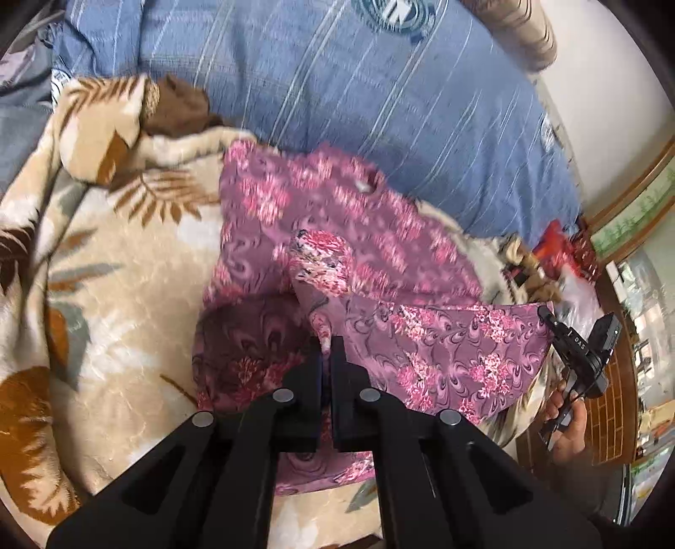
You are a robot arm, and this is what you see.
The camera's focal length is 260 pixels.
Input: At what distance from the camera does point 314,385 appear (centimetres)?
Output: approx. 8.6 cm
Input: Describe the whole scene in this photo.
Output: A purple garment with pink flowers is spread out on a beige blanket with a leaf print, with a large piece of blue striped bedding behind it. Black gripper jaws reach in from the bottom of the view, and at the right a hand holds another black gripper that grips part of the garment. Further right, there are plastic bags and a cluttered area of the room.
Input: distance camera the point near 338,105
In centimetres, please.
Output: approx. 33.6 cm
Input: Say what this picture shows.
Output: The picture shows a purple floral garment laid out on a leaf-print blanket while a hand-held black gripper pulls one part of it out to the right.
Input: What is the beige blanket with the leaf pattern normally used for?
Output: Keeping warm, usually in bed
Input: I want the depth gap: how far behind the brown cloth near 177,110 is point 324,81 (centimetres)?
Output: approx. 7.1 cm
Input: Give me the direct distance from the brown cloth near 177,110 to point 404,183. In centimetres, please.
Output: approx. 41.4 cm
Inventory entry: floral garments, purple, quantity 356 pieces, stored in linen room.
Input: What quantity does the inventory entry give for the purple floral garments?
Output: 356 pieces
